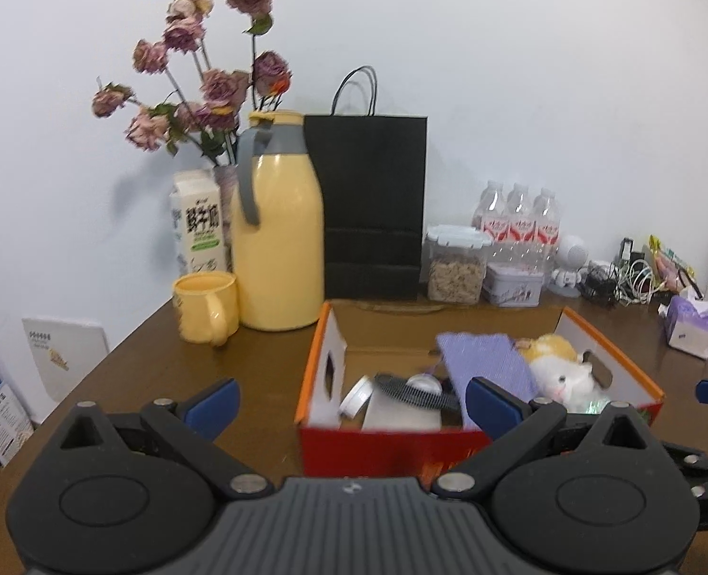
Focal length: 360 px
### distance from camera to the spot at <368, 368>? Use centimeters. Don't use digits.
forty-two centimetres

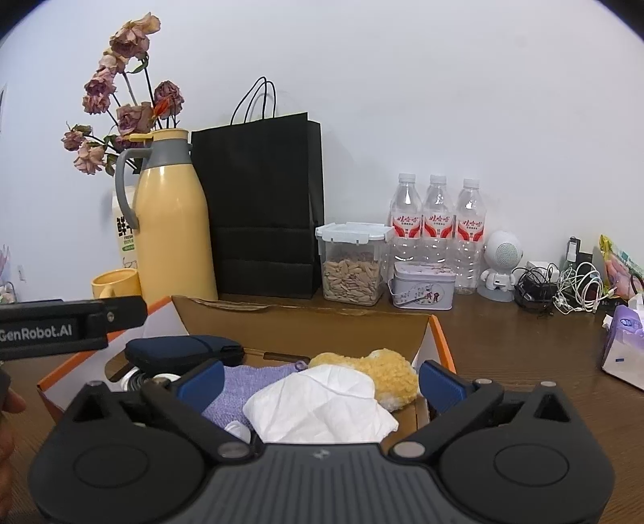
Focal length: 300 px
### distance from camera to the spot at <477, 91>? Use centimeters. Don't use digits.
forty-five centimetres

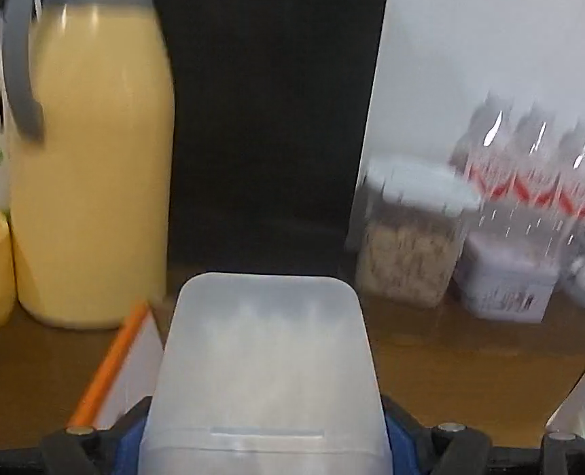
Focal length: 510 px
### distance from camera to the spot at <319, 132>? Use centimeters. Don't use digits.
forty-eight centimetres

